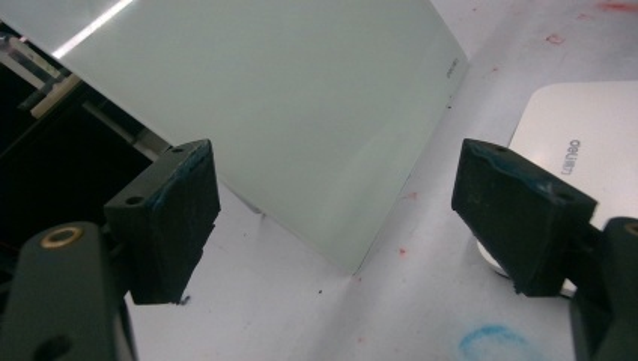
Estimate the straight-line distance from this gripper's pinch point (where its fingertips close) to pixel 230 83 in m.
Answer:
0.099

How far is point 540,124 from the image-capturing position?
0.620ft

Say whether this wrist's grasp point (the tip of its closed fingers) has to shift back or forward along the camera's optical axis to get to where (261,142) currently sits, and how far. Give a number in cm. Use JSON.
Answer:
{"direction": "forward", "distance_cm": 7.7}

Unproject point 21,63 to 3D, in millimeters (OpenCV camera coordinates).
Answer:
(-934, -367, 1019)

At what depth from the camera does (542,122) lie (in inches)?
7.45

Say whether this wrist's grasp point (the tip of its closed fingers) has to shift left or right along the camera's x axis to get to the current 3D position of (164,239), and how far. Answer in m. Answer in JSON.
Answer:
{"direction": "left", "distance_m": 0.040}

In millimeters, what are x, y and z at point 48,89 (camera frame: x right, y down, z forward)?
(-894, -303, 1071)

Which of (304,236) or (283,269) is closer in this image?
(304,236)

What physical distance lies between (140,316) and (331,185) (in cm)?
23.7

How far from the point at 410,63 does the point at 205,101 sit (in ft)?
0.514

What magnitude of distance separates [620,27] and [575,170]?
0.511 feet

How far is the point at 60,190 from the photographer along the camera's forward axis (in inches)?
57.42

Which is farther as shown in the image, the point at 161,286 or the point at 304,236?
the point at 304,236

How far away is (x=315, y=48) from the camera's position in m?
0.203

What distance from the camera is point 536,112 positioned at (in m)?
0.197

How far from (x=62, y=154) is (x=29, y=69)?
500mm

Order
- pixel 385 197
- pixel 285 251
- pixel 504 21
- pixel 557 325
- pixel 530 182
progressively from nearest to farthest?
pixel 530 182 < pixel 557 325 < pixel 385 197 < pixel 285 251 < pixel 504 21

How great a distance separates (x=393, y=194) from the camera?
9.44 inches

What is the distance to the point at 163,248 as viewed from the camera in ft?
0.240

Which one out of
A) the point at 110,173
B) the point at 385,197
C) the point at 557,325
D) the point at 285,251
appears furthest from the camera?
the point at 110,173

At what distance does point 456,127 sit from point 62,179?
173.6 cm

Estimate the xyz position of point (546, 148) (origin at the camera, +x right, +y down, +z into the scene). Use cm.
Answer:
(12.3, -1.8, 17.6)

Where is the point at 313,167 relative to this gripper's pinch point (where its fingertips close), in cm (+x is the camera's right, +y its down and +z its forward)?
(-0.8, -0.3, 9.5)

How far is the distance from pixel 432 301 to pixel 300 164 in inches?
4.39

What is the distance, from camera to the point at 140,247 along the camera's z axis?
0.071 metres

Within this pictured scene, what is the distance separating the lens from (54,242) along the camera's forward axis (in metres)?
0.065
